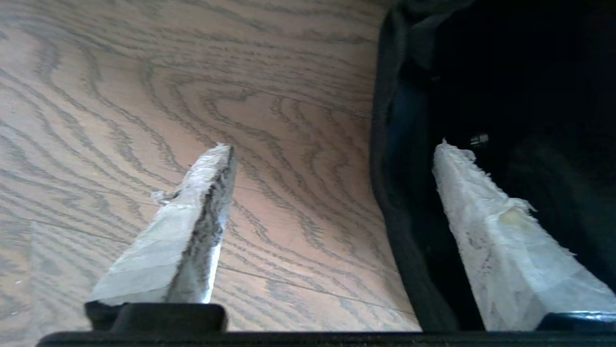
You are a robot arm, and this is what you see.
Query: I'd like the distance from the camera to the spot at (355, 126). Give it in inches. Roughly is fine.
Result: around 8 in
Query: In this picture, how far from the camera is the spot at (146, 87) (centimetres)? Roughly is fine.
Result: around 19 cm
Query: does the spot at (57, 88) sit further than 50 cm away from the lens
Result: no
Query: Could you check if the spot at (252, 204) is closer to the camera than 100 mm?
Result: no
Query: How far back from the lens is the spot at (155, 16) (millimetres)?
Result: around 184 mm
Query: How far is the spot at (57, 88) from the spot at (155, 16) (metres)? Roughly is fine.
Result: around 0.08 m
